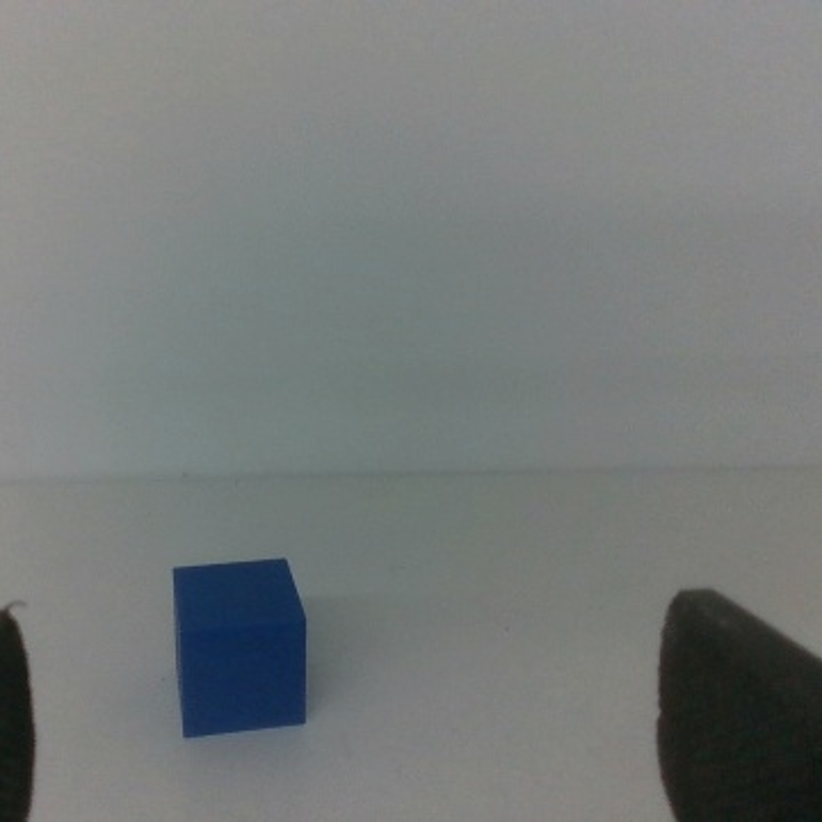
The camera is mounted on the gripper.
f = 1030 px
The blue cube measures 2.0 inches across.
